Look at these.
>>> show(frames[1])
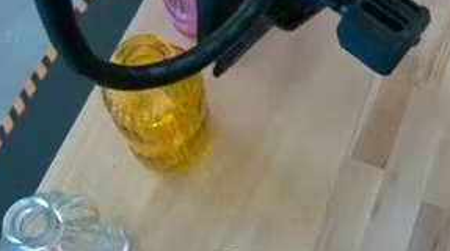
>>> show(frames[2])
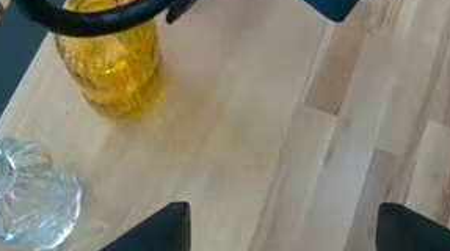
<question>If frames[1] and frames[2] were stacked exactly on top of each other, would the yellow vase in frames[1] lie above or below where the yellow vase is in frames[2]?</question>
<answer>below</answer>
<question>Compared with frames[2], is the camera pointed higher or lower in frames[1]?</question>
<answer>higher</answer>
